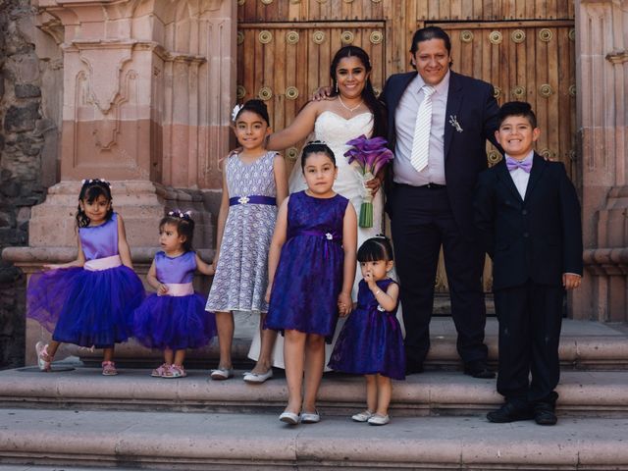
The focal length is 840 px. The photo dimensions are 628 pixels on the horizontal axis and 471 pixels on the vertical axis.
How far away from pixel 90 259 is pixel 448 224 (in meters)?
2.27

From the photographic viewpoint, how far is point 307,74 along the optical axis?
7.30m

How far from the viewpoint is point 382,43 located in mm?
7262

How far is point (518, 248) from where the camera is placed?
172 inches

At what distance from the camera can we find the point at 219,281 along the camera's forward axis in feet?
16.3

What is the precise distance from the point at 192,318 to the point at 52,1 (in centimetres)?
323

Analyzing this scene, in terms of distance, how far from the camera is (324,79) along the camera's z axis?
7297mm

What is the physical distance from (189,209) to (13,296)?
6.28 ft

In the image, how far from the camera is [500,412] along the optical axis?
14.3 feet

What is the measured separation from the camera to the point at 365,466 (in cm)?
402

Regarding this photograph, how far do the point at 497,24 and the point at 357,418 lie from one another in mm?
4085

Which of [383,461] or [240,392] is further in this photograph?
[240,392]

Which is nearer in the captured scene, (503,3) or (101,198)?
(101,198)

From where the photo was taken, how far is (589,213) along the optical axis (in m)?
6.54

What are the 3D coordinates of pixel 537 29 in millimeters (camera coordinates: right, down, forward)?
(1892, -1742, 7141)

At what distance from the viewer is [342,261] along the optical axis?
4.52m

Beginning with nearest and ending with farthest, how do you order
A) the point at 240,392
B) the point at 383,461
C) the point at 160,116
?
1. the point at 383,461
2. the point at 240,392
3. the point at 160,116

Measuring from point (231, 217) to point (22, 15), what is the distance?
3.62 m

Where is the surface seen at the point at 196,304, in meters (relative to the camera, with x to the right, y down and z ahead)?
(-0.71, 0.42, 5.11)

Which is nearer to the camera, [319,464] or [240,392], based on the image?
[319,464]

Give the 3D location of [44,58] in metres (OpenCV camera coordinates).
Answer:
(-2.36, -1.55, 7.37)

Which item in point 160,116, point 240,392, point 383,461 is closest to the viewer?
point 383,461

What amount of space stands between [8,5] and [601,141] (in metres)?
5.20
